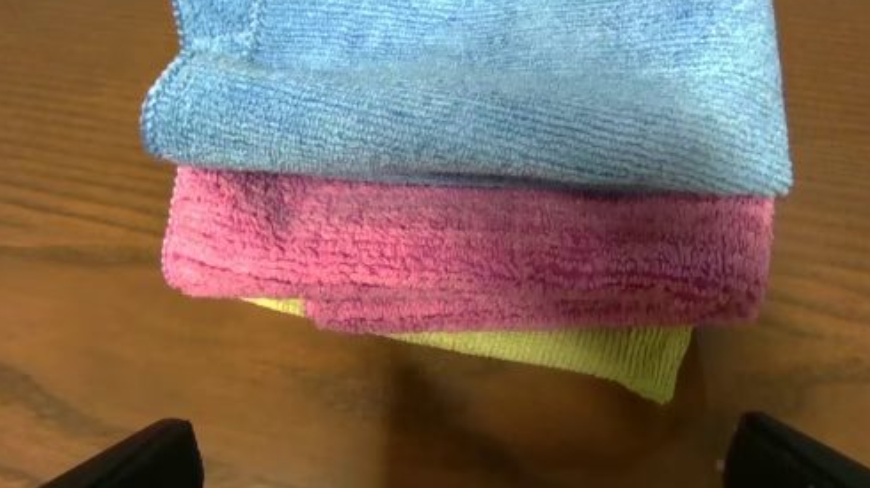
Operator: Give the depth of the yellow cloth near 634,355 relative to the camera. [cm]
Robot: 16.2 cm
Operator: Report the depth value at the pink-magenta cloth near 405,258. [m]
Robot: 0.144 m
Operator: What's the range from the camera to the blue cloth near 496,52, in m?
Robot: 0.141 m
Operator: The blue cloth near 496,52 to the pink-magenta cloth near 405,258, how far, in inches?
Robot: 2.2 in
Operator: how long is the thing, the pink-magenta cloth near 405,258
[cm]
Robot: 15.2 cm
